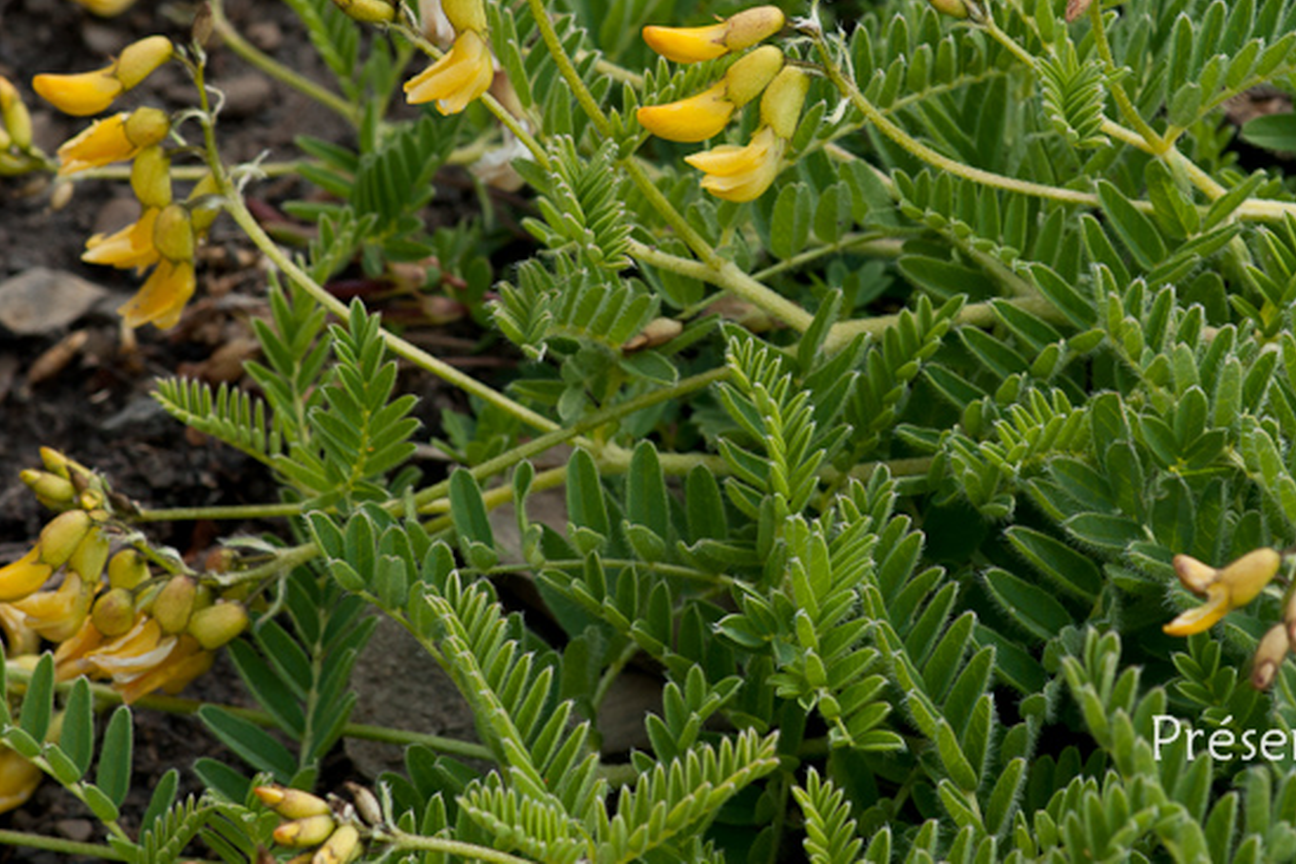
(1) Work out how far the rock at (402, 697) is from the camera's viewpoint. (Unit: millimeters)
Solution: 276mm
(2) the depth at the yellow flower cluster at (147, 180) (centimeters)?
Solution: 25.8cm
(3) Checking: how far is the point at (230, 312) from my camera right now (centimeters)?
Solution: 31.5cm
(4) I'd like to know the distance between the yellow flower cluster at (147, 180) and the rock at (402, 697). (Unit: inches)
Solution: 2.4in
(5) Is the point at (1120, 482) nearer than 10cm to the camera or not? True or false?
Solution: false
